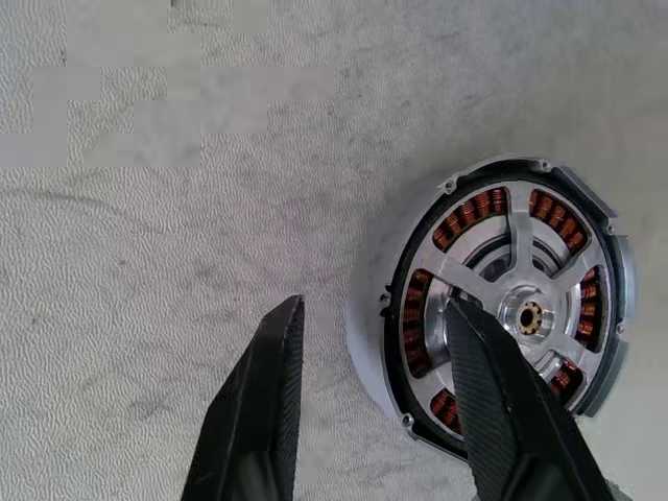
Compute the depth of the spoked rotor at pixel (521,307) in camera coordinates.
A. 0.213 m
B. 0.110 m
B. 0.110 m
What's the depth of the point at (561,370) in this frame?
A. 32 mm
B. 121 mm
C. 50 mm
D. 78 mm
B. 121 mm
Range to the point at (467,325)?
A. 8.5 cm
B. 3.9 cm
A. 8.5 cm
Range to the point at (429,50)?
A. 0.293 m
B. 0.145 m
B. 0.145 m
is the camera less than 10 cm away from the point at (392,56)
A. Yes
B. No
B. No
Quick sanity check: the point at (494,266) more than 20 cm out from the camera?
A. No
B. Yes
A. No
